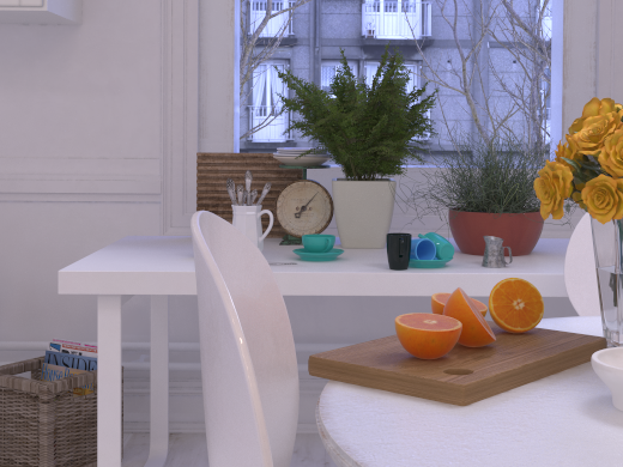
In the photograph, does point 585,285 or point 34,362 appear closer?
point 585,285

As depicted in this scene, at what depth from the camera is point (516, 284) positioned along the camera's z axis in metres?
1.44

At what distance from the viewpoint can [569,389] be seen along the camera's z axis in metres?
1.22

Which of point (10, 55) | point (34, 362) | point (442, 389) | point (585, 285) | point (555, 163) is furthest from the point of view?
point (10, 55)

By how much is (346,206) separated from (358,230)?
0.07m

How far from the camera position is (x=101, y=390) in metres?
2.35

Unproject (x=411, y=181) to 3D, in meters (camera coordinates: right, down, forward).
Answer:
(0.31, -0.16, 3.30)

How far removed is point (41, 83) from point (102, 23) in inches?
10.3

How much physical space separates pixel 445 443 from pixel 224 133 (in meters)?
2.37

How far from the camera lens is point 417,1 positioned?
21.3 ft

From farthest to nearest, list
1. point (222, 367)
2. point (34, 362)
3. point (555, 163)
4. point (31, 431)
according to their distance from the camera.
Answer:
point (34, 362), point (31, 431), point (555, 163), point (222, 367)

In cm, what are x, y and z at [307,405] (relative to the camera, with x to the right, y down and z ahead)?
(-1, 53, 332)

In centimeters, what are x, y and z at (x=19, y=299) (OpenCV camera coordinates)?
(-89, 20, 333)

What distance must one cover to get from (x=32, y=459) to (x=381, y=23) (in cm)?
429

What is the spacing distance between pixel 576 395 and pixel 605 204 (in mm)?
249

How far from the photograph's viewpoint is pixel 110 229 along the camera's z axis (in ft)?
10.8

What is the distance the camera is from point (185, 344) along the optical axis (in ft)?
10.7

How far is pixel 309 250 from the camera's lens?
2473 mm

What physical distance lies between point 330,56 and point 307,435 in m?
3.70

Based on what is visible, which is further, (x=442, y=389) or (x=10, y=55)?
(x=10, y=55)

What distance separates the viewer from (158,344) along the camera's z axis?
2.99 m

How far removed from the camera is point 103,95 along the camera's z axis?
128 inches

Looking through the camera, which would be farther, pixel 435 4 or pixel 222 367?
pixel 435 4
